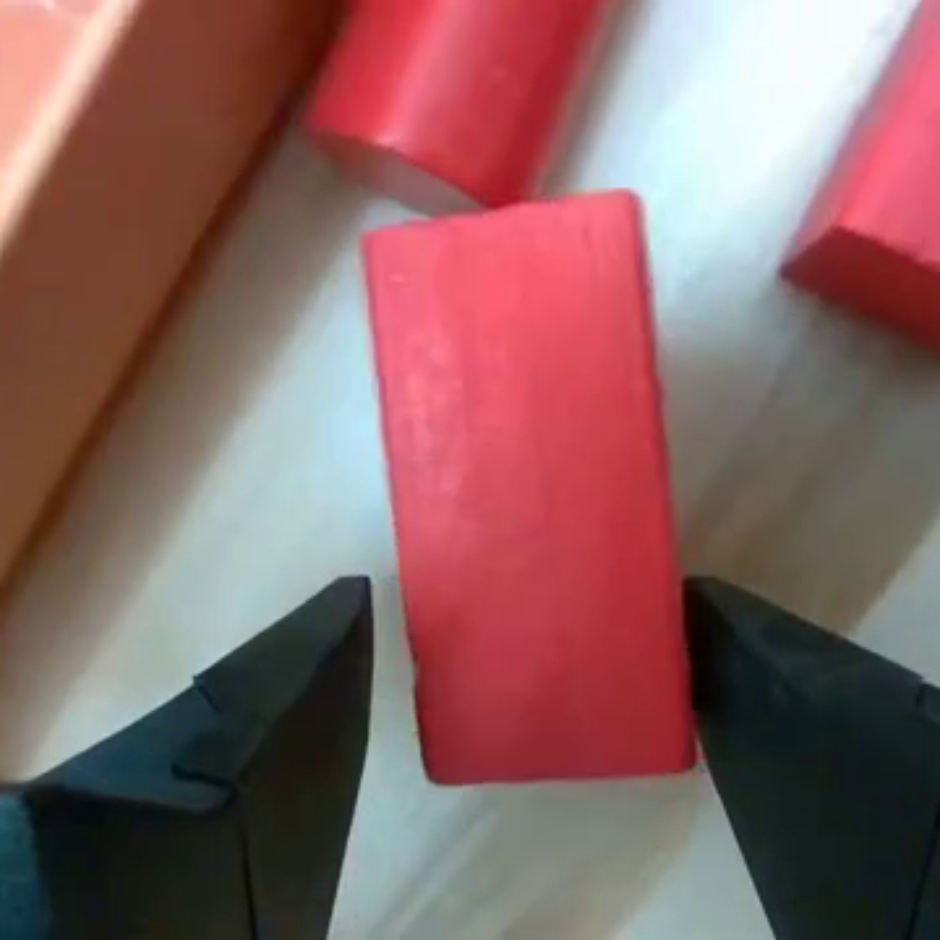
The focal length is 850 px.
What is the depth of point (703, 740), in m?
0.09
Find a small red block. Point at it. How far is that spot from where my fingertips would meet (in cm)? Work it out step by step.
Where the fingertips would meet: at (526, 625), depth ≈ 11.0 cm
Small red block: at (450, 77), depth ≈ 8.9 cm
Ahead = object depth - fingertip depth = 8.9 - 11.0 = -2.1 cm
Right of the fingertips ≈ -1.0 cm
Down from the fingertips ≈ -6.2 cm
Straight-line distance = √(ahead² + right² + down²) = √((-2.1)² + (-1.0)² + (-6.2)²) = 6.6 cm
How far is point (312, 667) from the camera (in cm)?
7.9
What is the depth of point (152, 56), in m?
0.07
